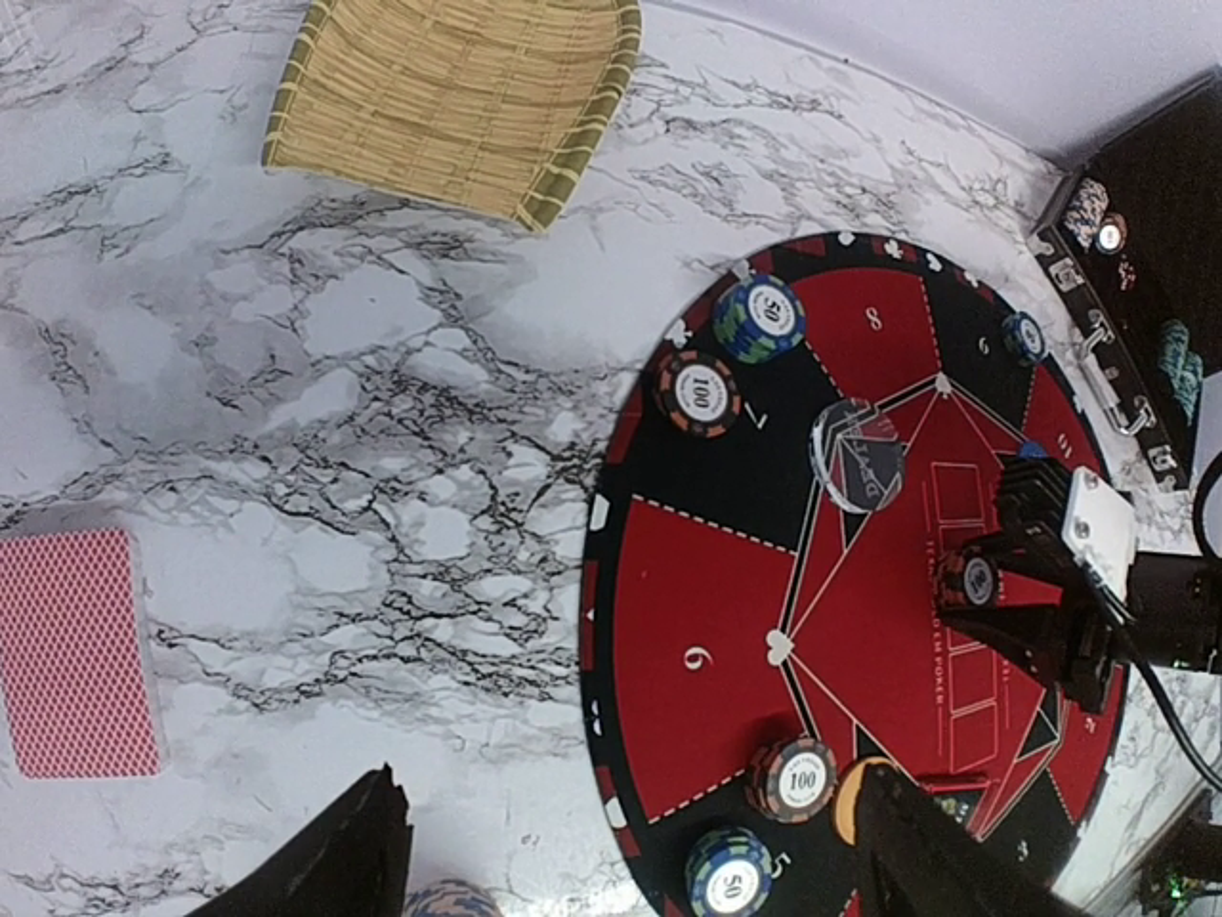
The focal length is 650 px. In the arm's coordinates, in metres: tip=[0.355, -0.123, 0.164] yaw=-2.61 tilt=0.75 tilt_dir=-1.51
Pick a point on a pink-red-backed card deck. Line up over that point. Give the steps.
Pink-red-backed card deck: at (69, 625)
Where the gripper would land: (473, 693)
Error right in the image ≈ -0.158 m
Error up in the image ≈ 0.017 m
Image right, in the arm's axes = (cos(yaw), sin(yaw)) = (cos(-2.61), sin(-2.61)) = (-0.862, -0.507)
Image up, in the arm's axes = (-sin(yaw), cos(yaw)) = (0.507, -0.862)
Move = error right * image right + error up * image up = -0.158 * (-0.862, -0.507) + 0.017 * (0.507, -0.862) = (0.145, 0.065) m
Goal = tip + move = (0.355, -0.123) + (0.145, 0.065) = (0.500, -0.058) m
Length of the move = sqrt(0.145^2 + 0.065^2) = 0.159 m
Lined up before the move (within 0.02 m)? 0.159 >= 0.02, so no
